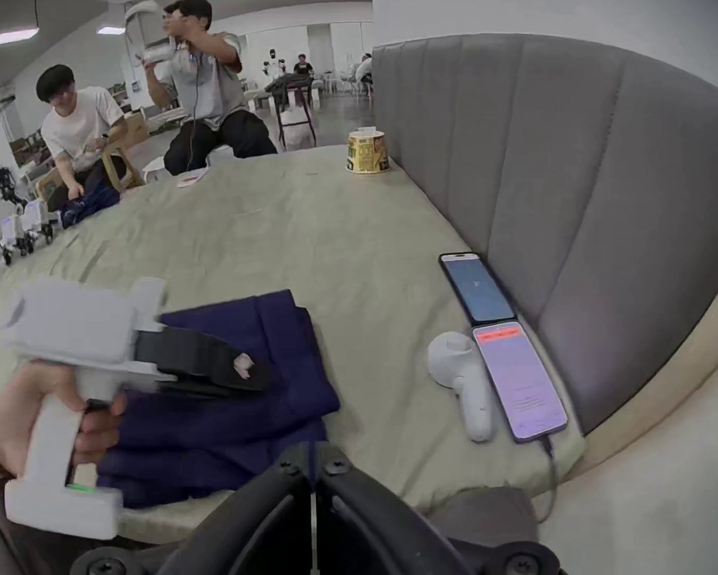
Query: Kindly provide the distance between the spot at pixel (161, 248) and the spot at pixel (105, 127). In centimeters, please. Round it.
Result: That's roughly 134 centimeters.
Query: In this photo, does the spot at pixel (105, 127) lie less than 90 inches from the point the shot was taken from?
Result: yes
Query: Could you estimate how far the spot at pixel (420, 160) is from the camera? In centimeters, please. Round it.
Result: 68 centimeters, roughly.
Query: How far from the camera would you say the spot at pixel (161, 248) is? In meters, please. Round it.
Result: 0.56 meters, roughly.
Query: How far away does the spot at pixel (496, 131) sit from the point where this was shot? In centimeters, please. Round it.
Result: Its depth is about 37 centimeters.
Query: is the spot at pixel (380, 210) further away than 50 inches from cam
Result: no
